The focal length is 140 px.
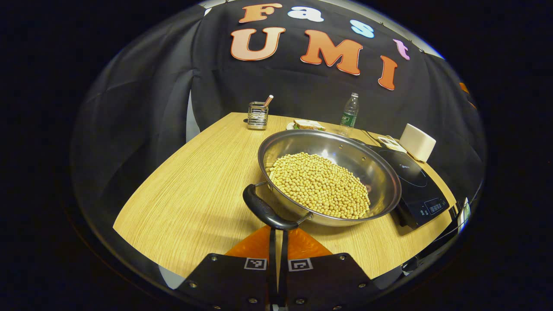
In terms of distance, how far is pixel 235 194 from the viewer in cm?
22.9

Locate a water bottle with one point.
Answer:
(349,113)

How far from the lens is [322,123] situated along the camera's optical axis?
0.676 meters

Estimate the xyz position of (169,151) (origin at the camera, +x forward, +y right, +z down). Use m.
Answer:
(0.602, -0.596, -0.040)

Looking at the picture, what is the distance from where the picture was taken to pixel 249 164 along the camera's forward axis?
31.4 centimetres

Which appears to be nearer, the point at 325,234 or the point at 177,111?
the point at 325,234

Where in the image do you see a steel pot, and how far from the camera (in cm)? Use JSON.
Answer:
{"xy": [336, 148], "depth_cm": 32.9}

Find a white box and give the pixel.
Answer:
(417, 143)

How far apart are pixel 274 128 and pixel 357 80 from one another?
595 mm

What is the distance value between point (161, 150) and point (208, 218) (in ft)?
2.161

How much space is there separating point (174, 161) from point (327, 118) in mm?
778

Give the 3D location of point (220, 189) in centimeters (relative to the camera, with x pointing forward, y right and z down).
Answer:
(23.3, -10.2, 6.7)

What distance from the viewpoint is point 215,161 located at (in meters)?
0.304

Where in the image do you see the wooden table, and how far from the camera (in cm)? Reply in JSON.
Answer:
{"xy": [195, 186], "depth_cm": 22.7}

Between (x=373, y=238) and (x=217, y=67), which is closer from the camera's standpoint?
(x=373, y=238)

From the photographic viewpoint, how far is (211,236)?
14.8 centimetres

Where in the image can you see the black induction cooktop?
[417,189]

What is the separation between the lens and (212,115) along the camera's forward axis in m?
0.783

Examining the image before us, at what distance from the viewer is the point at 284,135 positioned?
0.305 meters

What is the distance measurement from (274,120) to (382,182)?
531 mm

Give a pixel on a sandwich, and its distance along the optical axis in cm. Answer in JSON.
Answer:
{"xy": [307, 125], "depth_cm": 47.3}

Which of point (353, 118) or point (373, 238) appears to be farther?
point (353, 118)

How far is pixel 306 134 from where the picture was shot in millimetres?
332
